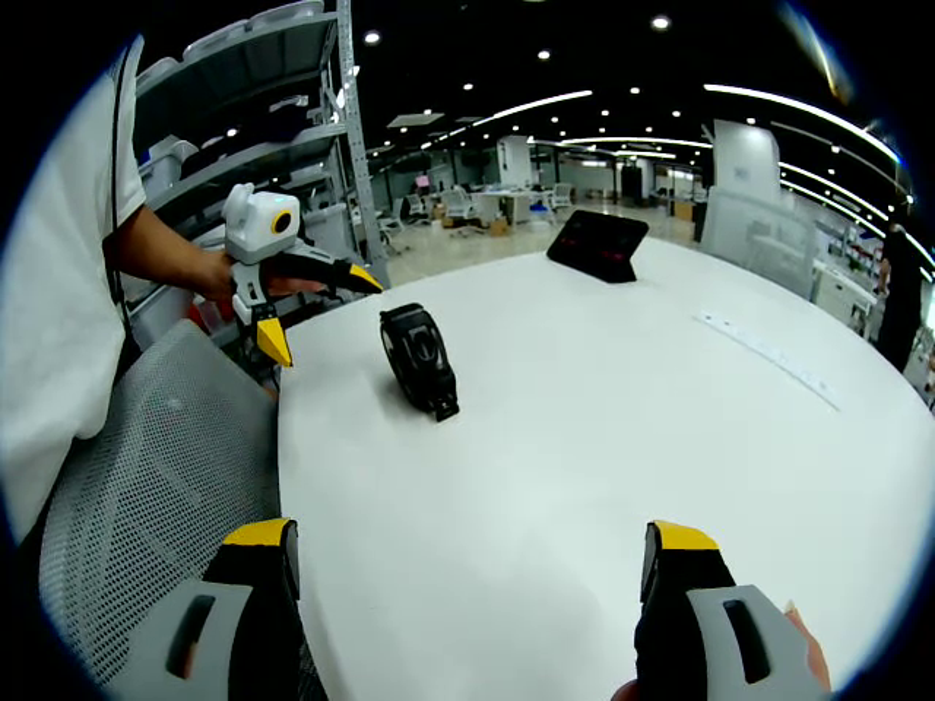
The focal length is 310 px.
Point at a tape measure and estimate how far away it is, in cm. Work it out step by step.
Position in the image: (421, 358)
Edge pixels: (401, 306), (439, 420)
Size in the image = sqrt((439 - 401)**2 + (420 - 306)**2) = 120 px
Physical size ~ 11.4 cm
Depth = focal length * physical size / size in the image = 310 * 11.4 / 120 = 29.4 cm
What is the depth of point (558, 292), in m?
0.47
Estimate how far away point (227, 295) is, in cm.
27.0
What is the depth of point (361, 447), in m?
0.25
